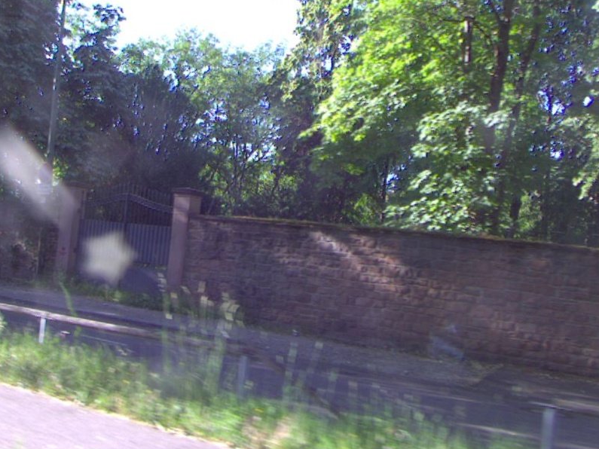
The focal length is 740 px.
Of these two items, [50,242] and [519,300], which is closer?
[519,300]

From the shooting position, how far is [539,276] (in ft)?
52.3

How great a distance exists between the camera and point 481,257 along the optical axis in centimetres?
1637

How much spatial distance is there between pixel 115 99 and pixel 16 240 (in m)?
10.5

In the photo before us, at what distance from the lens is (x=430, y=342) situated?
16.6 meters

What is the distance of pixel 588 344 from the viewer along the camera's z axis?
51.0 feet

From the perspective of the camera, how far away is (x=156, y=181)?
1277 inches

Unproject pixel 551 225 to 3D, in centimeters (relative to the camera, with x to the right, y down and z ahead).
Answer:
(1363, 13, 4329)

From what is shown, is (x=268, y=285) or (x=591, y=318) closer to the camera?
(x=591, y=318)

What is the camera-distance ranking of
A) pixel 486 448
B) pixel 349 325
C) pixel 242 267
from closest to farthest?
pixel 486 448, pixel 349 325, pixel 242 267

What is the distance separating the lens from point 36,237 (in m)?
22.4

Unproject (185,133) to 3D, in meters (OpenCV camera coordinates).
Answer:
(-5.24, -4.00, 33.79)

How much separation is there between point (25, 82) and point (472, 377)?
20923 mm

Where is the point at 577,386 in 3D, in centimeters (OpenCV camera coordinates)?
(514, 294, 1468)

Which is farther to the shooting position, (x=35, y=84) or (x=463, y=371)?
(x=35, y=84)

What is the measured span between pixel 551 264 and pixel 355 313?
13.9ft

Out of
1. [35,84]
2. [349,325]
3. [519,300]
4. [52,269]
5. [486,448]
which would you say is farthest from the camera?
[35,84]

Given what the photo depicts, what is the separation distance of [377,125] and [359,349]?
16.5 ft

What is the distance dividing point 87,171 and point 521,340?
18137 millimetres

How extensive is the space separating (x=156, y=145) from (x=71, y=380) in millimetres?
29263

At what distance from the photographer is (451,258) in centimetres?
1657

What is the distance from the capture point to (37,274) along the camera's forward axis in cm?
2209

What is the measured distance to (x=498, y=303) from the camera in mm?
16171
